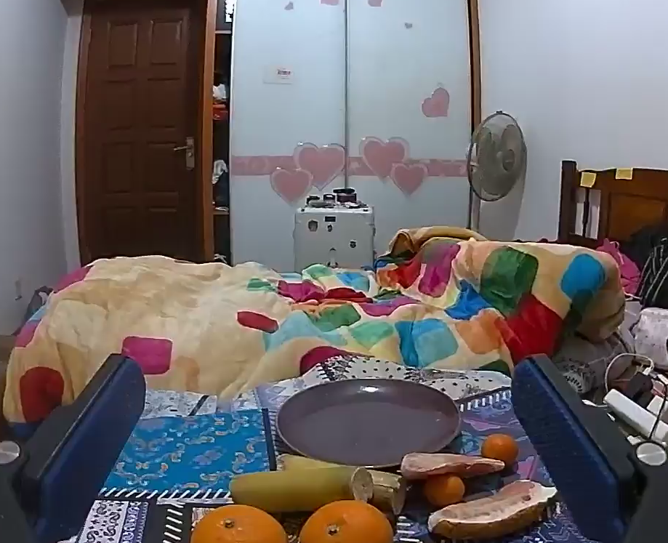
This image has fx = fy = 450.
In the depth comparison of the point at (328, 35) and the point at (472, 408), the closer one is the point at (472, 408).
In the comparison between the point at (477, 161) and the point at (485, 233), the closer to the camera is the point at (477, 161).
The image puts the point at (390, 226) at a depth of 2.42 m.
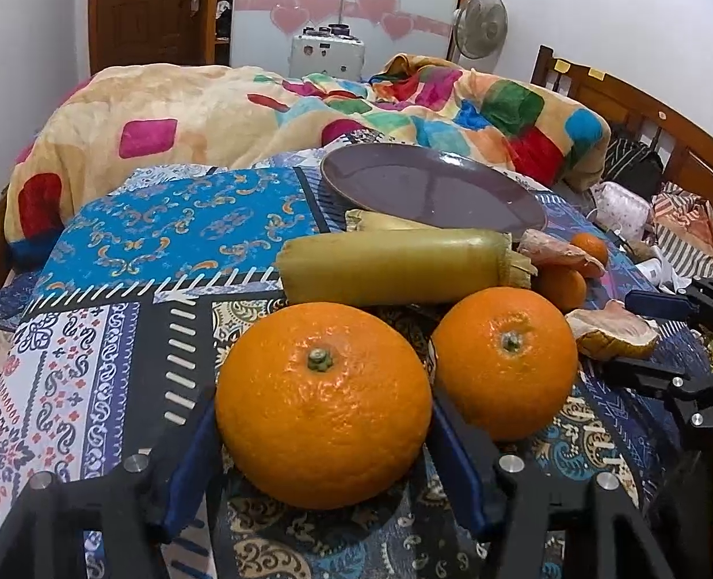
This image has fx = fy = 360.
In the depth comparison of the point at (185, 111) and the point at (542, 434), the closer one is the point at (542, 434).
In the comparison between the point at (542, 365) and the point at (313, 278), the closer to the camera is the point at (542, 365).
The image puts the point at (301, 526) at a depth of 0.10 m.
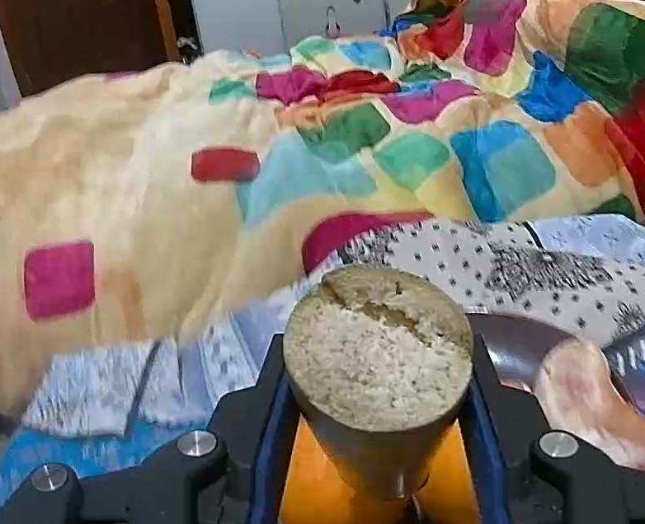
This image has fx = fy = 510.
In the depth comparison of the point at (102, 169) and the point at (386, 415), the closer one is the point at (386, 415).
In the comparison between the point at (95, 511) and the point at (215, 138), the closer to the camera is the point at (95, 511).
The image puts the point at (619, 495) at a depth of 0.06 m.
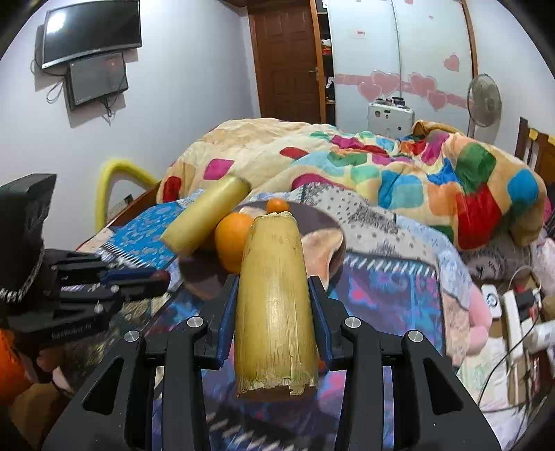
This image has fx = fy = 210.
In the depth comparison of the point at (261, 231) and the point at (216, 360), the closer one is the point at (216, 360).
In the comparison between the point at (236, 398) and the point at (309, 229), the closer to the camera is the point at (236, 398).
The image puts the point at (437, 233) at a depth of 0.36 m.
